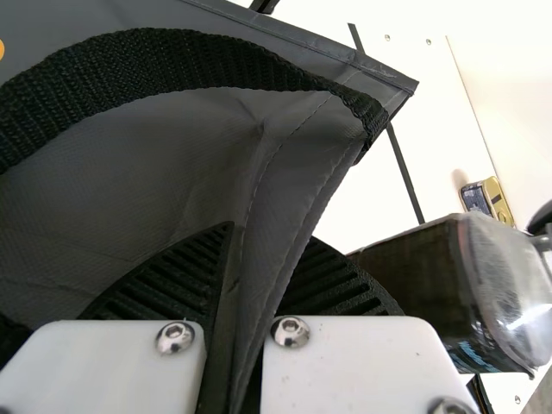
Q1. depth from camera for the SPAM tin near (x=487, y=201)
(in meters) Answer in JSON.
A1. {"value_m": 0.579}

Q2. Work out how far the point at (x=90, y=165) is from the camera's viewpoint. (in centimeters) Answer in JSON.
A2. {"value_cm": 20.5}

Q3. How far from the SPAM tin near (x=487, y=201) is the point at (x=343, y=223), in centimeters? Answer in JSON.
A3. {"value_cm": 31.3}

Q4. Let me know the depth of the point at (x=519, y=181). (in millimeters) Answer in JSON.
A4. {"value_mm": 666}

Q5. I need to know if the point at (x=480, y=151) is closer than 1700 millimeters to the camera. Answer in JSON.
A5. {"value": true}

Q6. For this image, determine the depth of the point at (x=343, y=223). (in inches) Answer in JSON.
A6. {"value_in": 17.4}

